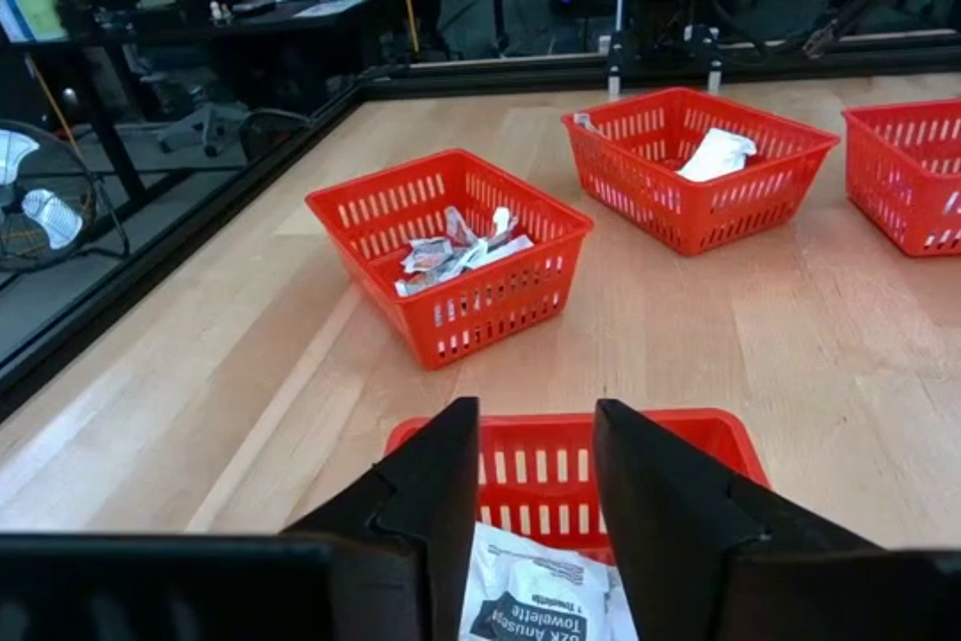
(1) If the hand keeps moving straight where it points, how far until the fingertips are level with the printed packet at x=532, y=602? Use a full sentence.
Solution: To be level with the printed packet at x=532, y=602, the gripper must still advance 4.1 cm.
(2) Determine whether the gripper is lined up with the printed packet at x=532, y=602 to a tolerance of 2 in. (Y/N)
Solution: N
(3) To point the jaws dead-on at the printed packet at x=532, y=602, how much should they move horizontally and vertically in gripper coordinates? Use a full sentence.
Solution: The sideways and vertical offset from the gripper's axis to the printed packet at x=532, y=602 is 0.6 cm to the right and 8.5 cm down.
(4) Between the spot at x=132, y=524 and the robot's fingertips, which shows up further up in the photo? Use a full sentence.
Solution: In the photo, the robot's fingertips appear further up.
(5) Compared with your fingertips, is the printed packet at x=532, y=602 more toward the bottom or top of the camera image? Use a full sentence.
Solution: The printed packet at x=532, y=602 is closer to the bottom edge than the fingertips.
